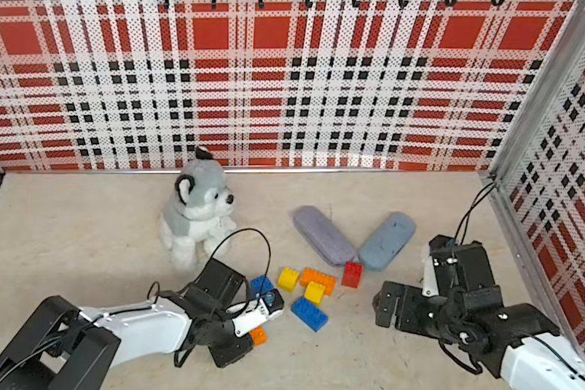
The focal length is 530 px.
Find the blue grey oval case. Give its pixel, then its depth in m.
(395, 229), 1.090 m
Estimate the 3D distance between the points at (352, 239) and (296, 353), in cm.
28.7
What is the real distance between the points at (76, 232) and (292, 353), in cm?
51.0
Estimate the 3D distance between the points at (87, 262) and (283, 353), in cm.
43.4
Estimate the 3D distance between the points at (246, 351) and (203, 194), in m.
0.280
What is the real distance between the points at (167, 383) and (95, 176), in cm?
55.9
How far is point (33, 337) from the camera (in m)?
0.525
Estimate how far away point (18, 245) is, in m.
1.122
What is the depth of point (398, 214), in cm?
114.5
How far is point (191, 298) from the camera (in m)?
0.780
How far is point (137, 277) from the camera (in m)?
1.067
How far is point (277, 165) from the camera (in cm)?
128.5
